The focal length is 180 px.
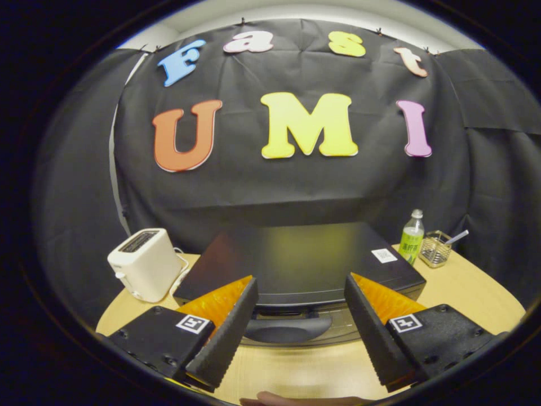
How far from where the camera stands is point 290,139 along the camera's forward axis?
60.3 cm

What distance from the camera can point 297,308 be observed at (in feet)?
0.552

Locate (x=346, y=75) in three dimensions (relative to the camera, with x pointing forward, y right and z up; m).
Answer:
(0.564, 0.291, 0.644)

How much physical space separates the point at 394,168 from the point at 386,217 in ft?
0.739

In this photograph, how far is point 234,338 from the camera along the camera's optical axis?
78mm

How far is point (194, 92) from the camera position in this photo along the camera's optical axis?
0.595m

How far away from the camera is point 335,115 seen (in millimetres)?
586

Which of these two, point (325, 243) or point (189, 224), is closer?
point (325, 243)

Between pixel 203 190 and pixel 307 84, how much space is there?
618 mm

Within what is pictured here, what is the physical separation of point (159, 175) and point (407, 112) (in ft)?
3.481

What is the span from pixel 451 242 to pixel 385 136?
504mm

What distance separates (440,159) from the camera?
558mm

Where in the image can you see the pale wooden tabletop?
(467, 288)

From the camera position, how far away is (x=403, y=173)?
576 millimetres

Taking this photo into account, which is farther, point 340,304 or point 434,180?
point 434,180

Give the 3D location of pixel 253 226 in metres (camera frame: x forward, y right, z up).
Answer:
(0.644, -0.060, -0.095)

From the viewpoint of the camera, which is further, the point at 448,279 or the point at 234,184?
the point at 234,184

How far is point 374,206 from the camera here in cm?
61.0
